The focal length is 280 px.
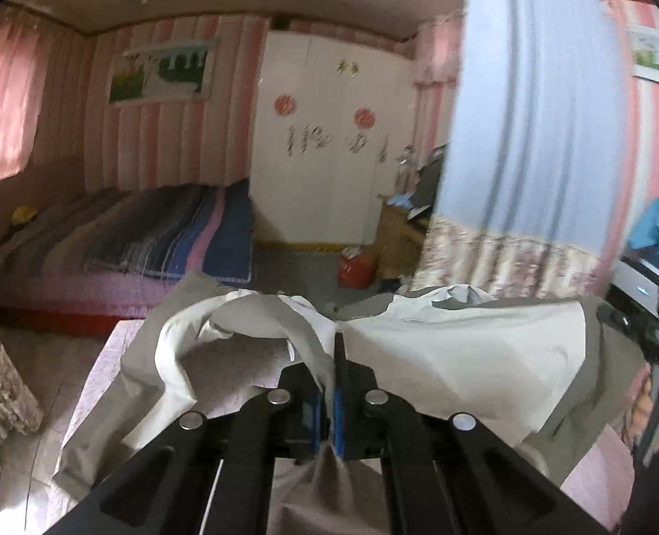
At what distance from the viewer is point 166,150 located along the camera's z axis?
2585 mm

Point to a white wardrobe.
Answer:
[326,162]

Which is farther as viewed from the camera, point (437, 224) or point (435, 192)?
point (435, 192)

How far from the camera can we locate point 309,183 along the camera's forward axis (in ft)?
8.58

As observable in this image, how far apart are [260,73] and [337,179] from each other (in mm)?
1284

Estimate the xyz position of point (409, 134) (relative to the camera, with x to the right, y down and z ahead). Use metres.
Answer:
(0.838, -1.389, 2.629)

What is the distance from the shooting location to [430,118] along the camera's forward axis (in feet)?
7.88

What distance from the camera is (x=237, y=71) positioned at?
240.5cm

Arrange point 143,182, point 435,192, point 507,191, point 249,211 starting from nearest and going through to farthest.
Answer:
point 507,191 → point 435,192 → point 249,211 → point 143,182

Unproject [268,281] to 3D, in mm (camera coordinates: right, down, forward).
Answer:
(-488, 114, 2216)

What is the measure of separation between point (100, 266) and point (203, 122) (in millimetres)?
2179

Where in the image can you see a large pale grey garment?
(454,363)

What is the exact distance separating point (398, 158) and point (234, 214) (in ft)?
4.57

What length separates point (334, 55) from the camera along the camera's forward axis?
2115 millimetres

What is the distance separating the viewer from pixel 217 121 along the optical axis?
8.578 ft

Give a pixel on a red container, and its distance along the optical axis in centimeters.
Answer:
(356, 267), 227.1 centimeters

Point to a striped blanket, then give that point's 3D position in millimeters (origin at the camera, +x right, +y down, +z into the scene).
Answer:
[157,240], at (-955, -156, 1360)

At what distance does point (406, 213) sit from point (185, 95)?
2622mm

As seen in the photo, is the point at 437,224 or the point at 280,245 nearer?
the point at 437,224

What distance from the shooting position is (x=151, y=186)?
2696mm

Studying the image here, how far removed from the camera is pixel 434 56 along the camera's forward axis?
2018 millimetres
